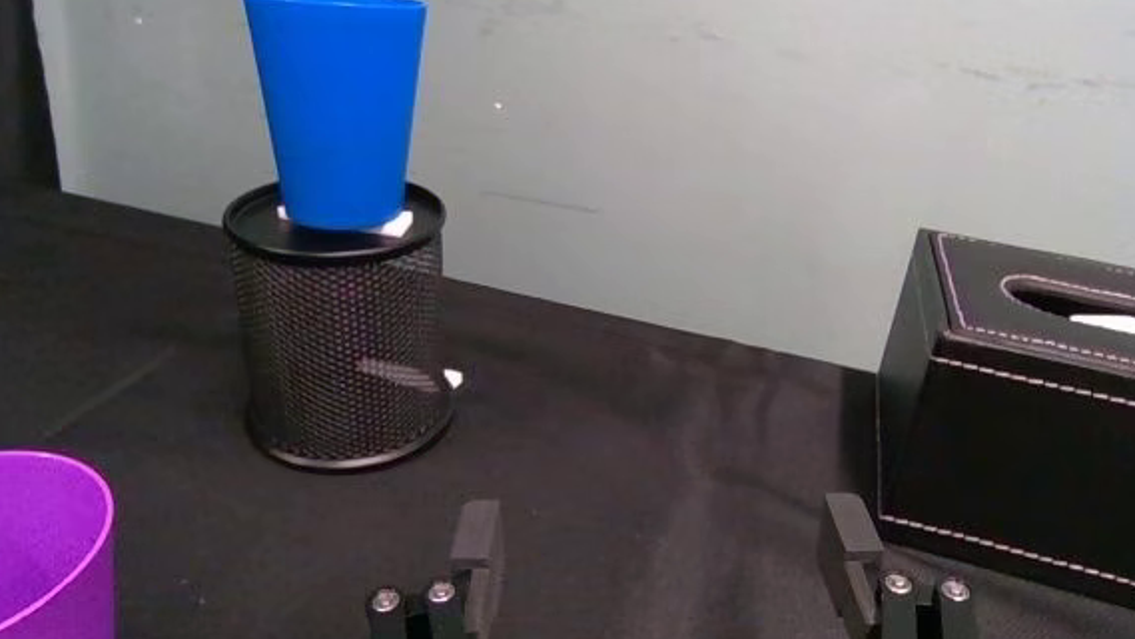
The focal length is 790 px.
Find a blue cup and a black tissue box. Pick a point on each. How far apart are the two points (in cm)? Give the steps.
Blue cup: at (336, 54), depth ~ 25.0 cm
Black tissue box: at (1064, 454), depth ~ 27.4 cm
Gap across the image ~ 28.1 cm
Depth gap = 27.4 - 25.0 = 2.4 cm
Straight-line distance = sqrt(gap across the image**2 + depth gap**2) = sqrt(28.1**2 + 2.4**2) = 28.2 cm
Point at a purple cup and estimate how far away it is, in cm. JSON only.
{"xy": [38, 506], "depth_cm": 19.4}
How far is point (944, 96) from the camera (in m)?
0.660
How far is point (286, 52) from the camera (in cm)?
25.5
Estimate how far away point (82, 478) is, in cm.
18.8
